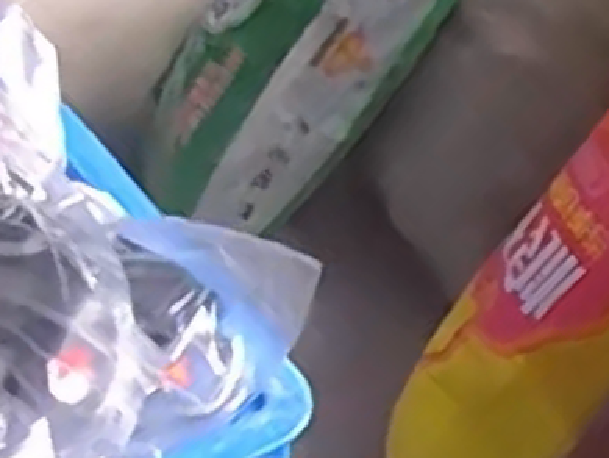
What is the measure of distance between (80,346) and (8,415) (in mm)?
48

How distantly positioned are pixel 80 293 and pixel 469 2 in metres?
0.747

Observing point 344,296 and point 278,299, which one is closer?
point 278,299

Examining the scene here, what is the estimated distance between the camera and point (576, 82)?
1218mm

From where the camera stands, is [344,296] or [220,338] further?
[344,296]

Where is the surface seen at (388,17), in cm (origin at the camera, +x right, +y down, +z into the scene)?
(8.7, -22.0, 123.6)

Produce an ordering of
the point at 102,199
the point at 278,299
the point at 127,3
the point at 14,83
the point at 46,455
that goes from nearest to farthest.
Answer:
the point at 46,455 → the point at 278,299 → the point at 102,199 → the point at 14,83 → the point at 127,3

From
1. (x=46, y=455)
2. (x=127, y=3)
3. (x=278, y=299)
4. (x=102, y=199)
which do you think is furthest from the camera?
(x=127, y=3)

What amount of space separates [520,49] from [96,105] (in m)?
1.301

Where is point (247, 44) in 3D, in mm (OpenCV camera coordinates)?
(-61, -198, 1278)

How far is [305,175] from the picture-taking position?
133.5 centimetres

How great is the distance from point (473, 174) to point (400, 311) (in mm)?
209

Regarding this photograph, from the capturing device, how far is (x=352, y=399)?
1.455 m

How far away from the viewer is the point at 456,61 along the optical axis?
125.2cm

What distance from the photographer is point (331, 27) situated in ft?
4.082

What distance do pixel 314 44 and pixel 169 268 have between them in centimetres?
62.2

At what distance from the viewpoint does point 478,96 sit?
4.140ft

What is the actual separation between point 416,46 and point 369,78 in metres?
0.061

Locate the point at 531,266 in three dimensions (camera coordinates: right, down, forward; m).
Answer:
(0.194, 0.032, 1.011)

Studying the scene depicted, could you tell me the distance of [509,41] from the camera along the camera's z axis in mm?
1215

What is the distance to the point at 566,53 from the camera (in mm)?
1206

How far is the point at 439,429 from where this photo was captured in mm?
1095

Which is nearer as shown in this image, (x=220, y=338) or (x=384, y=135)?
(x=220, y=338)
